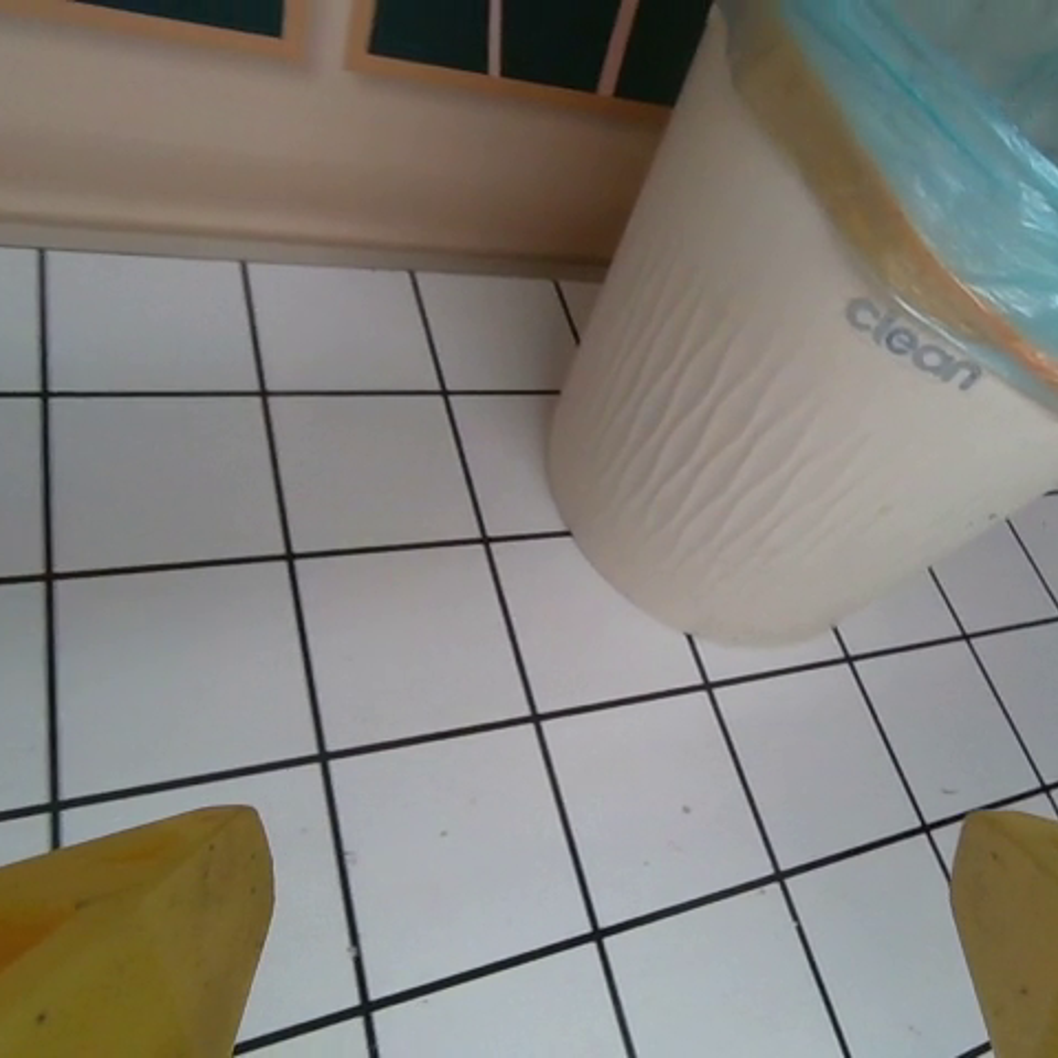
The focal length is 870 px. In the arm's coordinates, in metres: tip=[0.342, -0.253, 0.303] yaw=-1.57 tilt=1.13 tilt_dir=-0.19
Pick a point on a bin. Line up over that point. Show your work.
Bin: pixel (781, 441)
Spot straight below the gripper: below the image
Offset right in the image ≈ 0.127 m
Offset up in the image ≈ 0.209 m
Image right, in the arm's axes = (cos(yaw), sin(yaw)) = (cos(-1.57), sin(-1.57)) = (0.001, -1.000)
Image up, in the arm's axes = (-sin(yaw), cos(yaw)) = (1.000, 0.001)
Move = offset right × image right + offset up × image up = 0.127 × (0.001, -1.000) + 0.209 × (1.000, 0.001) = (0.209, -0.127) m
Goal = tip + move = (0.342, -0.253) + (0.209, -0.127) = (0.551, -0.380) m
Length of the move = √(0.209² + (-0.127)²) = 0.245 m
Lined up before the move (within 0.02 m)? 0.245 ≥ 0.02, so no
